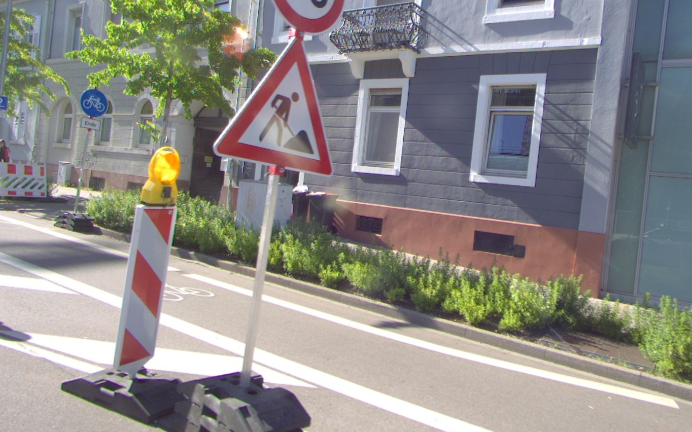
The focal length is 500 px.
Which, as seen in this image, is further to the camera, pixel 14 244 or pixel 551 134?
pixel 551 134

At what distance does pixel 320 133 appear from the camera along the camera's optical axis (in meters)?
2.97

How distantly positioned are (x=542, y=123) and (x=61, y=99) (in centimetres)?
2081

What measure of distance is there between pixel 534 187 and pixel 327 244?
15.1 feet

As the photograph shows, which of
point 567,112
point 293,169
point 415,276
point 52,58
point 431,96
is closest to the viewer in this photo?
point 293,169

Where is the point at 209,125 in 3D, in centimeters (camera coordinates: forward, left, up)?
(1767, 462, 300)

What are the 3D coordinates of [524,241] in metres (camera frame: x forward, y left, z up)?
(10.35, -3.81, -0.53)

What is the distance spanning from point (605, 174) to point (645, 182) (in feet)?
2.50

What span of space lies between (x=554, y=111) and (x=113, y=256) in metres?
8.73

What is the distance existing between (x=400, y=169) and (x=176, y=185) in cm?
906

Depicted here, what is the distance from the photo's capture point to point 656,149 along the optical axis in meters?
9.03

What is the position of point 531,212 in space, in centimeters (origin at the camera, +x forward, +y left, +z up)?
(1028, -394, 7)

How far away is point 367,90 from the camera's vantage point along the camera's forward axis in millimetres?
12990

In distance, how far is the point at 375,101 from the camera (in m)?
13.4

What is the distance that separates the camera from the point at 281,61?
117 inches

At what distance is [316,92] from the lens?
9.47ft

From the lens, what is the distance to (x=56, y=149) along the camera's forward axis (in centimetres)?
2298

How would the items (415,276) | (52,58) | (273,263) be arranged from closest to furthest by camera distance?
1. (415,276)
2. (273,263)
3. (52,58)

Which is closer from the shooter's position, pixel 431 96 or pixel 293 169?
pixel 293 169

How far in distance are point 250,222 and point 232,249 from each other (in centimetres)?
101

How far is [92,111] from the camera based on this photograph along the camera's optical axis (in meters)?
11.3

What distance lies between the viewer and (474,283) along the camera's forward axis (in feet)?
23.7

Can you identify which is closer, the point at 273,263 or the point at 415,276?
the point at 415,276
